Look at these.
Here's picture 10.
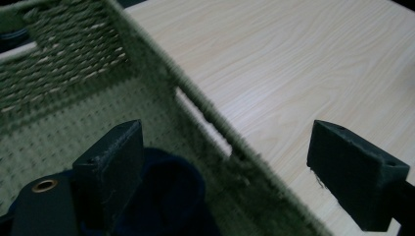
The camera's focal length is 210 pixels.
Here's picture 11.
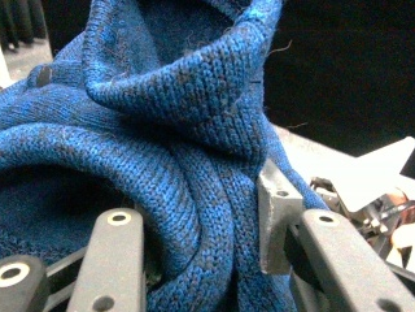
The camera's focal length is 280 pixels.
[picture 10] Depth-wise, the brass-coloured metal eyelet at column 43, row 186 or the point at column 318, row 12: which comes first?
The brass-coloured metal eyelet at column 43, row 186.

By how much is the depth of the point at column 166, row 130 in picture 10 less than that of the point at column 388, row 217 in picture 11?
4.0 centimeters.

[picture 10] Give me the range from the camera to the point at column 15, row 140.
About 24.8 centimeters.

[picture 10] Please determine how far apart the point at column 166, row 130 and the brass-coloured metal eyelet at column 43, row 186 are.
About 20.5 centimeters.

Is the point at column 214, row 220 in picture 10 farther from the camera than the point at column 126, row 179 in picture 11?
Yes.

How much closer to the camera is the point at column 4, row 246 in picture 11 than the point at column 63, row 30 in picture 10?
15.7 centimeters.

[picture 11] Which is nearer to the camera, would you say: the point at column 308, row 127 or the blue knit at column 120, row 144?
The blue knit at column 120, row 144.

